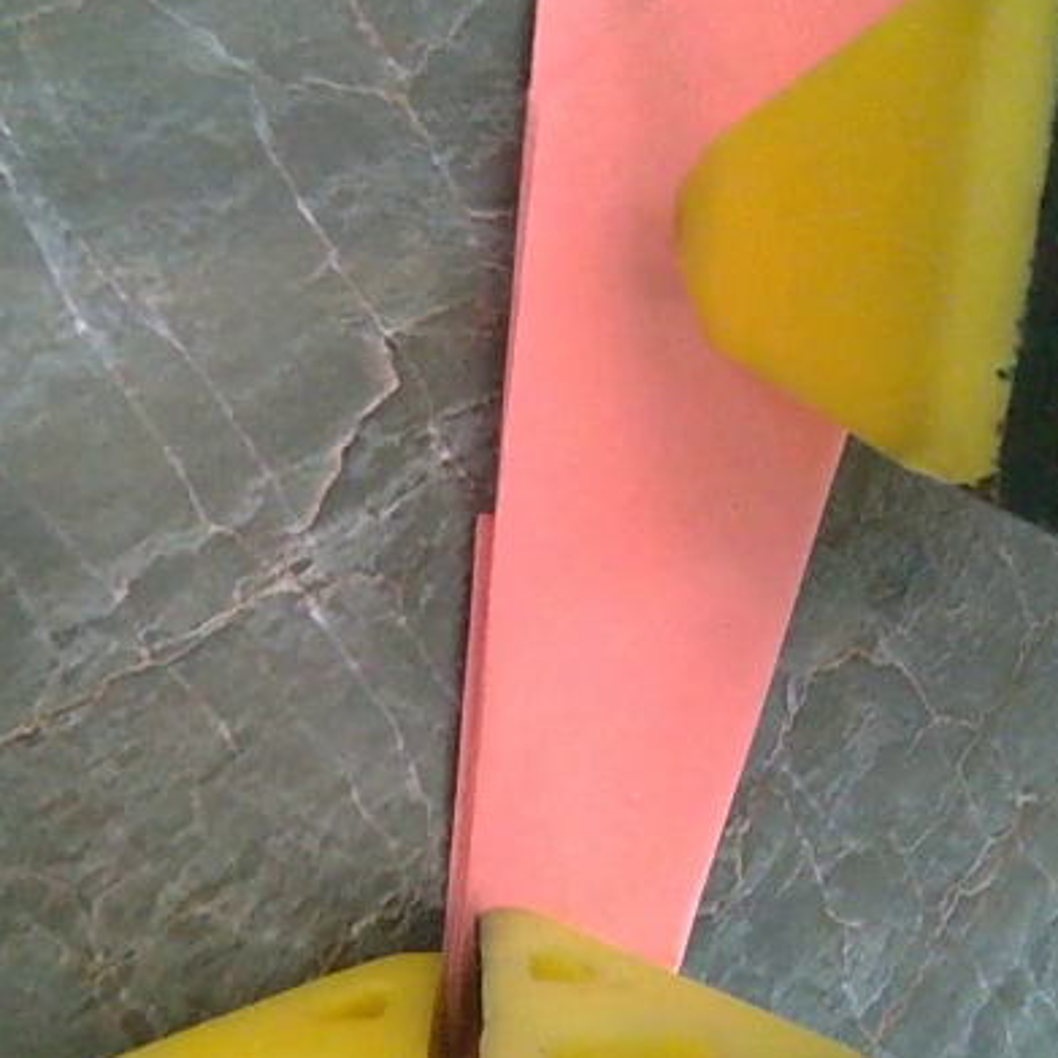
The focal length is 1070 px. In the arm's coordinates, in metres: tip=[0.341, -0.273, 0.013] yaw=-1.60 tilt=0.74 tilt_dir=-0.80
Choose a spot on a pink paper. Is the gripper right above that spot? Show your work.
Pink paper: pixel (667, 480)
Going straight down, the gripper lands at: (459, 967)
Gap right in the picture ≈ 0.022 m
Gap up in the picture ≈ 0.045 m
Picture right, in the arm's axes = (cos(yaw), sin(yaw)) = (cos(-1.60), sin(-1.60)) = (-0.029, -1.000)
Picture up, in the arm's axes = (-sin(yaw), cos(yaw)) = (1.000, -0.029)
Move = gap right × picture right + gap up × picture up = 0.022 × (-0.029, -1.000) + 0.045 × (1.000, -0.029) = (0.044, -0.023) m
New position = tip + move = (0.341, -0.273) + (0.044, -0.023) = (0.385, -0.296) m
Length of the move = √(0.044² + (-0.023)²) = 0.050 m
Lined up (within 0.02 m)? 0.050 ≥ 0.02, so no
